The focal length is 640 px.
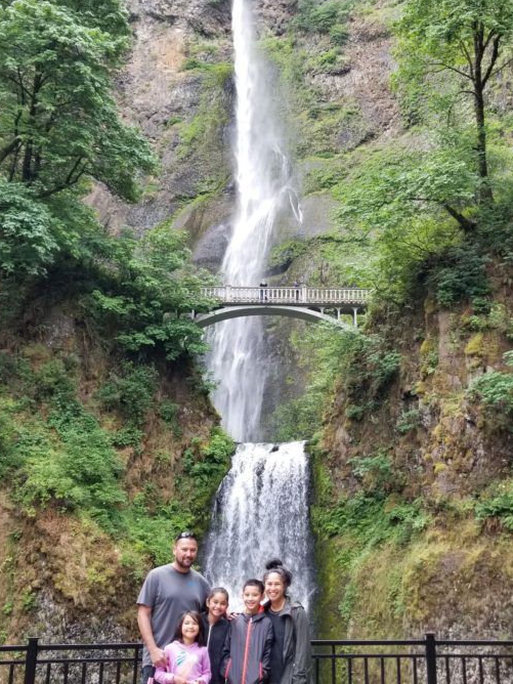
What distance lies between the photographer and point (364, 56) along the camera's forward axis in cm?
3800

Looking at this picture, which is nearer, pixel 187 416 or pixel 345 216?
pixel 345 216

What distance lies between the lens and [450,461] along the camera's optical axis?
12.4 m

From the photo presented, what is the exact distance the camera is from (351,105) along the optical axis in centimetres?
3648

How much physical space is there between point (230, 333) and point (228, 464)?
12618mm

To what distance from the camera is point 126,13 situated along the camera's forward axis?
17.9 meters

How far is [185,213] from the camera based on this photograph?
34700 millimetres

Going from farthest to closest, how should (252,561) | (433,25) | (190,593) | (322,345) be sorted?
(322,345), (252,561), (433,25), (190,593)

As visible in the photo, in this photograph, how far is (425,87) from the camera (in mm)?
15466

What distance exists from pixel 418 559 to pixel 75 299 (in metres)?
11.3

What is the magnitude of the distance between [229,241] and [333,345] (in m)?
16.2

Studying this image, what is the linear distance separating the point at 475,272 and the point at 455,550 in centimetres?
583

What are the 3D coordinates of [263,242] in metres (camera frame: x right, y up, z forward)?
(0.38, 4.99, 31.55)

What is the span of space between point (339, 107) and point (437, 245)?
81.0 ft

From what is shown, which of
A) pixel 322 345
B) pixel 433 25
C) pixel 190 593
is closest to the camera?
pixel 190 593

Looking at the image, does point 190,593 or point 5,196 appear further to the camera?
point 5,196

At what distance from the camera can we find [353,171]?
107 ft

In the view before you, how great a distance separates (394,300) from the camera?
1564cm

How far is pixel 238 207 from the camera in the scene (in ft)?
112

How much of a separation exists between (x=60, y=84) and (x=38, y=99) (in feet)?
2.26

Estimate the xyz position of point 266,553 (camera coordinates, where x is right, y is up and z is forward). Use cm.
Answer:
(27, -525, 1598)

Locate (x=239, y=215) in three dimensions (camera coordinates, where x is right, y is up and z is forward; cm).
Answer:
(-90, 672, 3359)

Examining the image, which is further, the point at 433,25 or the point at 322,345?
the point at 322,345
